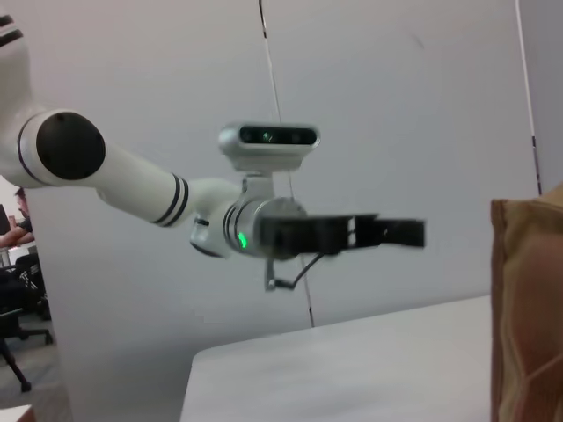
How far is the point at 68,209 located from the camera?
2.692 ft

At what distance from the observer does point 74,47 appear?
789 mm

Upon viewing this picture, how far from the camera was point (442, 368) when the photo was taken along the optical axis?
628mm

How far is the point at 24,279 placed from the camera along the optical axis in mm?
3589

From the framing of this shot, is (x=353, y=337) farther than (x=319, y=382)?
Yes

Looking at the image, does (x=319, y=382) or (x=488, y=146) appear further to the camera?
(x=488, y=146)

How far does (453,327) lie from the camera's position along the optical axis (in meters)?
0.759

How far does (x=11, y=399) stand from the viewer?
2.432 meters

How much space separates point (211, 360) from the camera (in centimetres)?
77.7

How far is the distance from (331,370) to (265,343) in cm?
16.8

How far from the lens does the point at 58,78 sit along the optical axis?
0.792m

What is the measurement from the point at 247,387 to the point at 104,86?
0.483m

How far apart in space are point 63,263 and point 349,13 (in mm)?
586

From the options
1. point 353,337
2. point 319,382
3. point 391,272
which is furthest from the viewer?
point 391,272

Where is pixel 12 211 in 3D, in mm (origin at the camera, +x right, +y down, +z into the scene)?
(-2039, -6, 3994)

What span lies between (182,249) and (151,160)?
0.147 meters

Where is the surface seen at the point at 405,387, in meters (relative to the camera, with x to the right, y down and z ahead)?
(0.131, 0.194, 0.594)

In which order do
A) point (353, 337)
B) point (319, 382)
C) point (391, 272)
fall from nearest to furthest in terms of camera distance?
1. point (319, 382)
2. point (353, 337)
3. point (391, 272)

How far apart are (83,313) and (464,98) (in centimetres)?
69.4

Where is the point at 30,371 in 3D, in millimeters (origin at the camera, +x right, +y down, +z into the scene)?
(-1342, 832, 2808)

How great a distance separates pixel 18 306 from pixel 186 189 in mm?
3451

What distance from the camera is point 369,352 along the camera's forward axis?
2.340 feet
